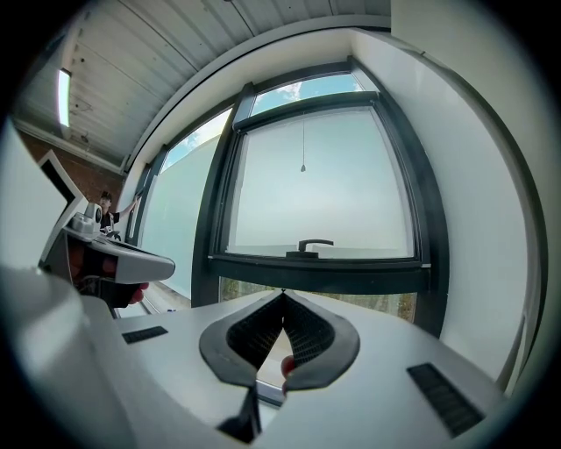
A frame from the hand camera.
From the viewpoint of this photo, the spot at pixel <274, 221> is 555 mm away.
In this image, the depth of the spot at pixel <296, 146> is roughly 610 mm.
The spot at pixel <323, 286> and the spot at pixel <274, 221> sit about 313 mm from each other.
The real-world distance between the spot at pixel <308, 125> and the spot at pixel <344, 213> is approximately 533 mm.
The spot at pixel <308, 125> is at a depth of 620 mm.
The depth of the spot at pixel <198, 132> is 1141 mm.
